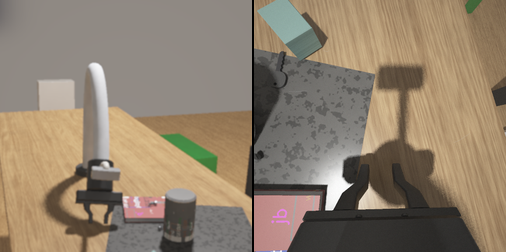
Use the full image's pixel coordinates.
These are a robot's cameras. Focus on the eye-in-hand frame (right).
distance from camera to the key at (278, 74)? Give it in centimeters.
14.0 centimeters

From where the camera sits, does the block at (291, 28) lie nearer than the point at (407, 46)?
Yes

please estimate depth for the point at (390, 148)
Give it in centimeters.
15.0 centimeters

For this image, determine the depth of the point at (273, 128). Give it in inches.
5.4 inches

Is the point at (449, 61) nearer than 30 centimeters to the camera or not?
Yes

